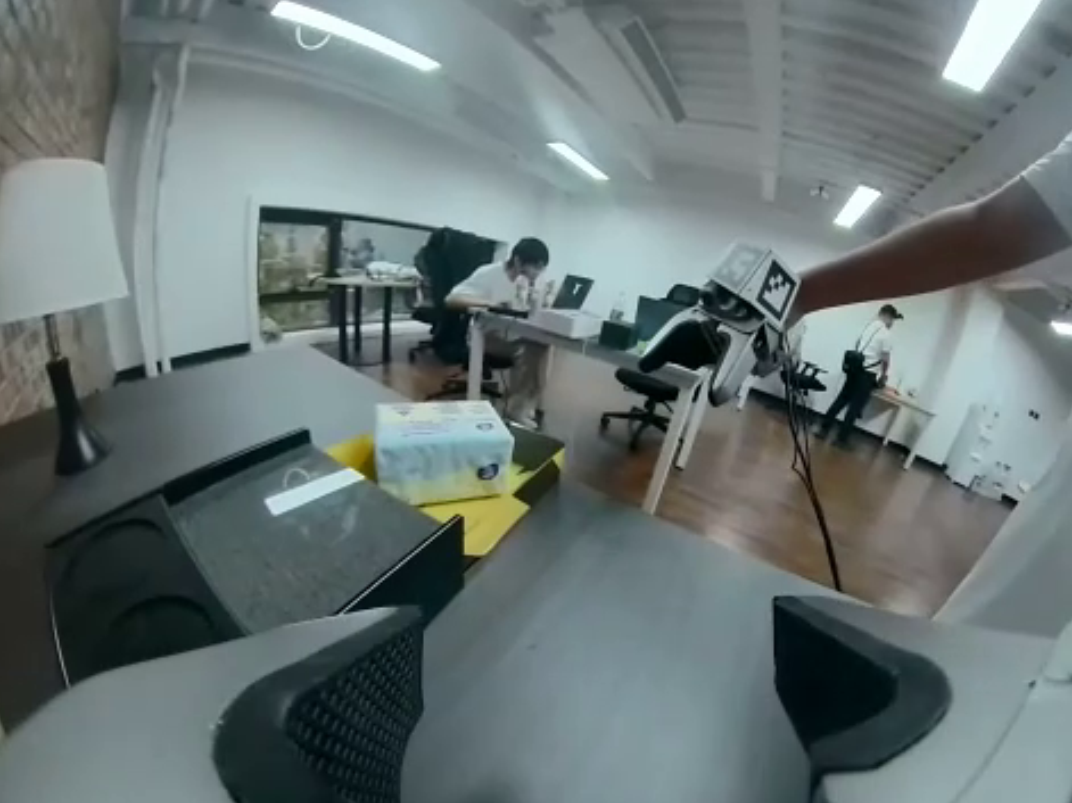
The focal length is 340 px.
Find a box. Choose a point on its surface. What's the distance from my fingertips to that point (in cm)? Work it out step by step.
Where the fingertips would meet: at (613, 585), depth ~ 11.0 cm
Box: at (438, 451), depth ~ 30.9 cm
Forward = object depth - fingertip depth = 30.9 - 11.0 = 19.9 cm
Right of the fingertips ~ -15.2 cm
Down from the fingertips ~ -3.1 cm
Total distance = sqrt(forward**2 + right**2 + down**2) = sqrt(19.9**2 + (-15.2)**2 + (-3.1)**2) = 25.2 cm
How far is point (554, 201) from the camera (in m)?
4.286
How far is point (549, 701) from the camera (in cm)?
19.3
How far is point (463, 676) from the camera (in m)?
0.195
